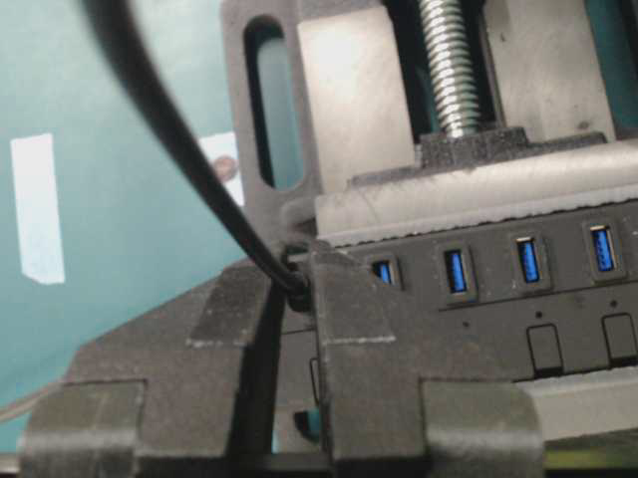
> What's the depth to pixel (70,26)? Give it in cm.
27.3 cm
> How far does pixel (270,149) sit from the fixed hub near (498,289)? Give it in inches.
4.4 in
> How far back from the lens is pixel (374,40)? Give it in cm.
22.5 cm
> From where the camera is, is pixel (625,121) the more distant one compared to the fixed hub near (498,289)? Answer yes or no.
yes
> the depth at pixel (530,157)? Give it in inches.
7.4 in
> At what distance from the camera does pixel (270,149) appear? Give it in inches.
10.1 in
